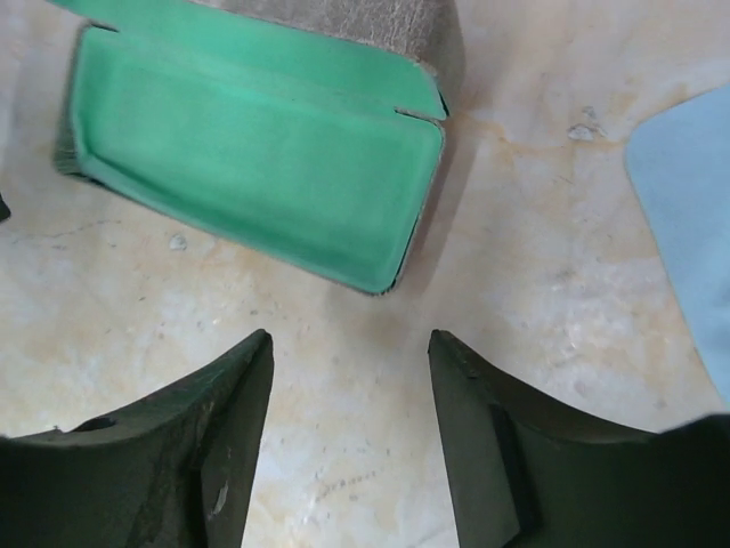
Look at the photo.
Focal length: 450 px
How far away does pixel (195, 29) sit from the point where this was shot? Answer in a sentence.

The distance between the lens and pixel (195, 29) is 15.6 centimetres.

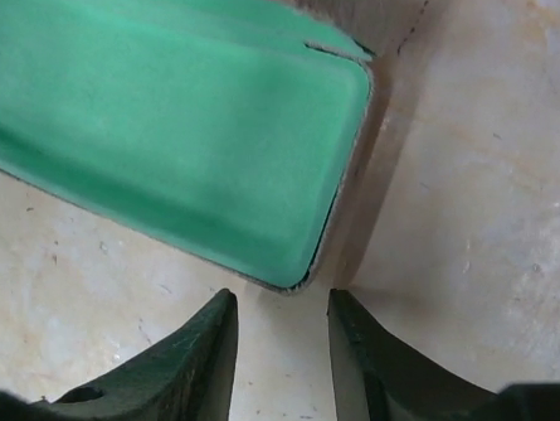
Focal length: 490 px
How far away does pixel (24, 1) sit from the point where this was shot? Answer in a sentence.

The distance between the lens and pixel (24, 1) is 16.4 centimetres.

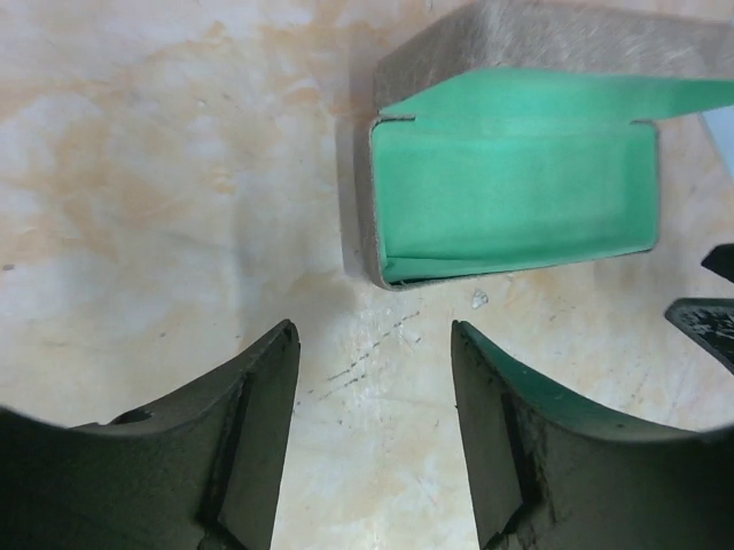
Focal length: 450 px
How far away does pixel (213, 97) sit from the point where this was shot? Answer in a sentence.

The distance between the lens and pixel (213, 97) is 15.6 centimetres.

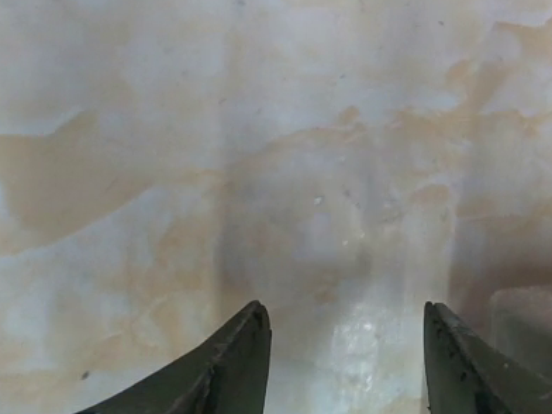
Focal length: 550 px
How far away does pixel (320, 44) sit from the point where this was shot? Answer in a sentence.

The distance between the lens and pixel (320, 44) is 15.7 centimetres.

